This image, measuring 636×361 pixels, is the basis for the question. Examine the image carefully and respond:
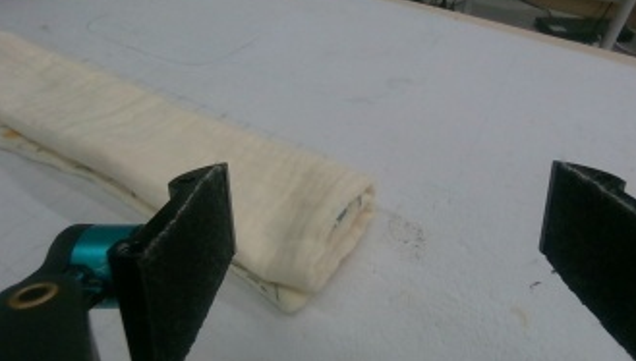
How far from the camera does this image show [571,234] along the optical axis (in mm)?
88

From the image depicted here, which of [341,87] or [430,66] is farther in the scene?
[430,66]

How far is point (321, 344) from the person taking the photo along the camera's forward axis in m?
0.17

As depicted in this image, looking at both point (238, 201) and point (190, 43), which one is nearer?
point (238, 201)

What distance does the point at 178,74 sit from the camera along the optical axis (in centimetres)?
32.1

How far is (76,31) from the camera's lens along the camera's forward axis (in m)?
0.37

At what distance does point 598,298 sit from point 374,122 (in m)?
0.21

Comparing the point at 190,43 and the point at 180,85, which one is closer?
the point at 180,85

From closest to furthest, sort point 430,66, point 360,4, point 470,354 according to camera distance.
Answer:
point 470,354
point 430,66
point 360,4

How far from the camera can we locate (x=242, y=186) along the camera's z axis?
20.7cm

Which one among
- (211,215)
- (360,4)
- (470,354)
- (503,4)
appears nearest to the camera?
(211,215)

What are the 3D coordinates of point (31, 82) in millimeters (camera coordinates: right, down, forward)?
(-183, -63, 278)

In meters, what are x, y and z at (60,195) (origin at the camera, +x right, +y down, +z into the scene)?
(-0.132, 0.008, 0.225)

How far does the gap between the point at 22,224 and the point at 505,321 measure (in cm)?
22.9

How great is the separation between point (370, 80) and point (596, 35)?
82.99 inches

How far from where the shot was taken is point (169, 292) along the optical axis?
0.07 m

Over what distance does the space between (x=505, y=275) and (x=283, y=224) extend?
10.6 cm

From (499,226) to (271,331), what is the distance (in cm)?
12.7

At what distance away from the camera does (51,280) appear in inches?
2.54

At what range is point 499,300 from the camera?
0.18 metres

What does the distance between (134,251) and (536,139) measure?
0.894 ft

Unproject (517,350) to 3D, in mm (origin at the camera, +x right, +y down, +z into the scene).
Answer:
(81, 69, 167)

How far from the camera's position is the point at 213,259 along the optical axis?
0.09 m
